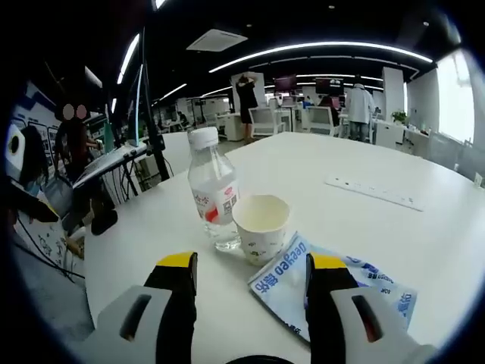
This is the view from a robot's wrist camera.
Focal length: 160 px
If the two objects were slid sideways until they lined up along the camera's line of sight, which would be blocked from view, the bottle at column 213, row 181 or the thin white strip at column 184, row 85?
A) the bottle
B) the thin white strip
B
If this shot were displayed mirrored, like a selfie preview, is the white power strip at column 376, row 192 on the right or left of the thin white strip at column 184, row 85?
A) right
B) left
B
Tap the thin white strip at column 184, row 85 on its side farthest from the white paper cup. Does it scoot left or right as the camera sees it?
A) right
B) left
A
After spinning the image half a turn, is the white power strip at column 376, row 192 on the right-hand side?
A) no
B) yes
A
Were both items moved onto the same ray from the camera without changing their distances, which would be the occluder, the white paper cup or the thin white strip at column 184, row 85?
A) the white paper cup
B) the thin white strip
A
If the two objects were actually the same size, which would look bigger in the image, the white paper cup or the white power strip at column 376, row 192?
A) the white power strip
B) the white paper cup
B
